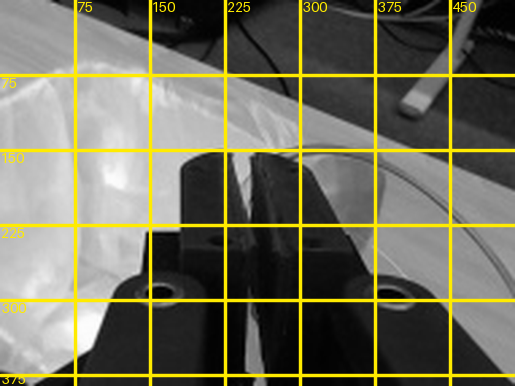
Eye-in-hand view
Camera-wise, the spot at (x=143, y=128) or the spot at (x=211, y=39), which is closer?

The spot at (x=143, y=128)

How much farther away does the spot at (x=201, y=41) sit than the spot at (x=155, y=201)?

146.9 cm

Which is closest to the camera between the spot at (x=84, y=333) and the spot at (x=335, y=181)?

The spot at (x=335, y=181)

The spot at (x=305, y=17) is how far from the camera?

201.3 cm

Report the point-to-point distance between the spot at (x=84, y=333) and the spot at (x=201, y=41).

157.0 cm

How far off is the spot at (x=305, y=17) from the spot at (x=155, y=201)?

178.8 cm

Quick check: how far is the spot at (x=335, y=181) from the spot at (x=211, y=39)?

164.6 cm

